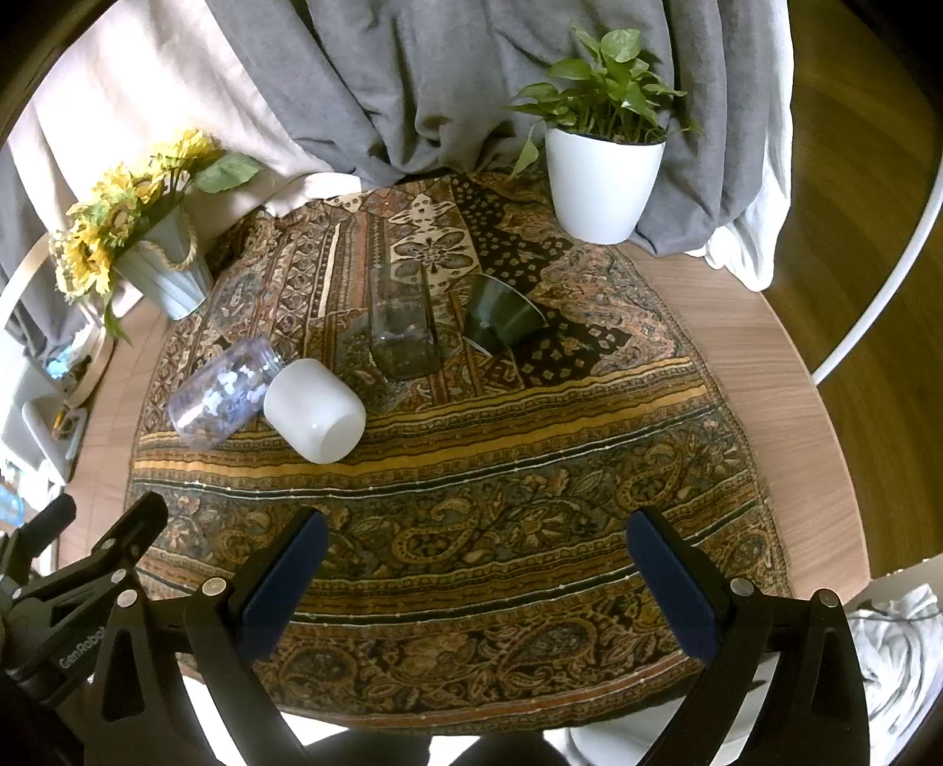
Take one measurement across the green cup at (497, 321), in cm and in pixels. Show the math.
True size ~ 5.9 cm
Opposite edges: (481, 350), (516, 290)
Size in the image = sqrt((516 - 481)**2 + (350 - 290)**2) = 69 px
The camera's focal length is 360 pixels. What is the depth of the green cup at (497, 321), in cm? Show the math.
Depth = focal length * true size / size in the image = 360 * 5.9 / 69 = 30.8 cm
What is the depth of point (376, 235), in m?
0.450
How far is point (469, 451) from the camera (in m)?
0.282
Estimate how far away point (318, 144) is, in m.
0.432
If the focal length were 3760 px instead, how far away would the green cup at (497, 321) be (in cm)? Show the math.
Depth = focal length * true size / size in the image = 3760 * 5.9 / 69 = 321.5 cm
